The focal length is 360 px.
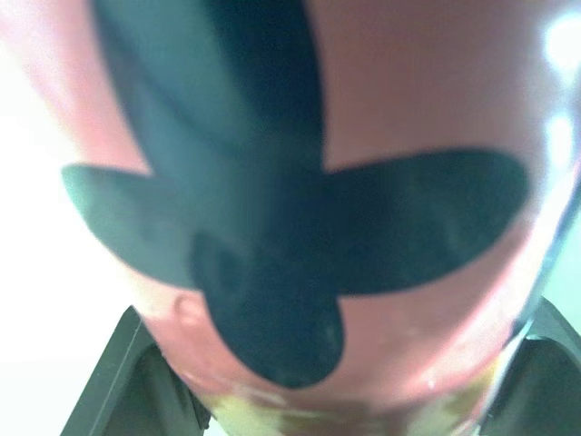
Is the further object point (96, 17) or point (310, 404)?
point (310, 404)

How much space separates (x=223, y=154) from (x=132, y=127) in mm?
12

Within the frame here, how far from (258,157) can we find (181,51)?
0.044 feet

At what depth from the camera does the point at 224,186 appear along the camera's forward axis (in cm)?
4.1

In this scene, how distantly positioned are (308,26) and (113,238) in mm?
39

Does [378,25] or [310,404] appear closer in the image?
[378,25]

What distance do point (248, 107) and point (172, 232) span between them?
0.020m

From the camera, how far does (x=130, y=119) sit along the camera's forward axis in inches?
1.63

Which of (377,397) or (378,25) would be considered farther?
(377,397)

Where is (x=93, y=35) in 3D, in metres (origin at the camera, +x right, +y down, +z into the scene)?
(-0.021, -0.019, 0.038)

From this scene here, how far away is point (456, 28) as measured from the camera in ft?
0.115

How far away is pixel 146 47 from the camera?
3.7 cm

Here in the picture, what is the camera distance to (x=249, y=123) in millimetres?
39

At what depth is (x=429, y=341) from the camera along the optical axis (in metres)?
0.052

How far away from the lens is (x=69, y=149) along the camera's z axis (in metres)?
0.048

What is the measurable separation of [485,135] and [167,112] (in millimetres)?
36

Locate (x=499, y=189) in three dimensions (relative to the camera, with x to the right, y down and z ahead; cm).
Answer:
(2.6, -0.3, 4.4)

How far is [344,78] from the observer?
0.120ft

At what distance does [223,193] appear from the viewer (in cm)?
4.2

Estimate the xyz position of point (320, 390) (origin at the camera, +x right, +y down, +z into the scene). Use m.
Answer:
(0.004, 0.027, 0.054)
